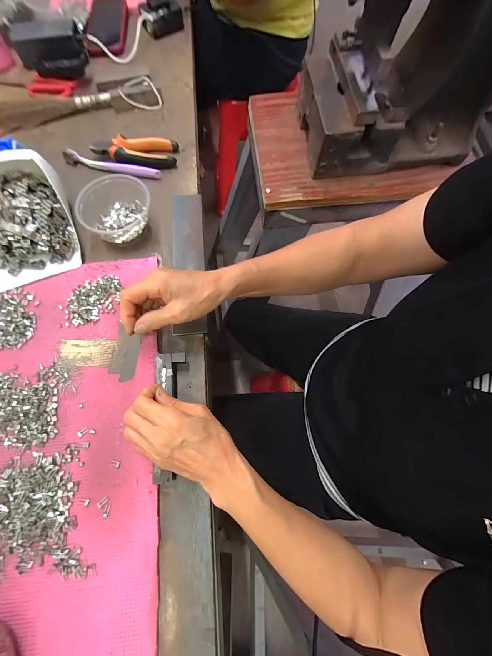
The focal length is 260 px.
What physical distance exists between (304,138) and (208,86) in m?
0.590

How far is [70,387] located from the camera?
317 mm

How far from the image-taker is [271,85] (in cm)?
99.6

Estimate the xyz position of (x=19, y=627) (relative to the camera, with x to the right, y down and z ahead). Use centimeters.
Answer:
(-23.2, 30.7, 22.0)

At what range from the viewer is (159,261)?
1.336ft

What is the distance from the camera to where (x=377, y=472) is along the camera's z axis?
285mm

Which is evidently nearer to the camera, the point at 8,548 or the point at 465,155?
the point at 8,548

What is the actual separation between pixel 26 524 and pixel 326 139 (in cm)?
67.4

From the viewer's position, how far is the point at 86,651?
0.712 feet

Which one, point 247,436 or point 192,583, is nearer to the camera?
point 192,583

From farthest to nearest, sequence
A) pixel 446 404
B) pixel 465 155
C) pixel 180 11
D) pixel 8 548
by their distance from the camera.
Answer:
pixel 180 11 > pixel 465 155 > pixel 8 548 > pixel 446 404

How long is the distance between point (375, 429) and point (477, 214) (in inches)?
8.59

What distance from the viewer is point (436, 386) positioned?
0.231 metres

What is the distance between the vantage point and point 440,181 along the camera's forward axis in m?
0.542

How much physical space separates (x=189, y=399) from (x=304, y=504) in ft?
1.070

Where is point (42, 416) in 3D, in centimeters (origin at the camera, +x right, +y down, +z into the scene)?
(-25.5, 11.2, 29.8)

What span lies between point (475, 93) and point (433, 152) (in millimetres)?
78

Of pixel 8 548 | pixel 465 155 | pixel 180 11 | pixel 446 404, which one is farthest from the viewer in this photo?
pixel 180 11

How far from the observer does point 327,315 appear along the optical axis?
60.1cm

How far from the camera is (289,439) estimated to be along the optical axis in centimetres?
54.9

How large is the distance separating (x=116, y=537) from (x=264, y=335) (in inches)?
18.63

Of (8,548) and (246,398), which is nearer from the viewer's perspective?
(8,548)

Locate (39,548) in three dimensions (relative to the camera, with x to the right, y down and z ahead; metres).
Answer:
(-0.226, 0.241, 0.245)
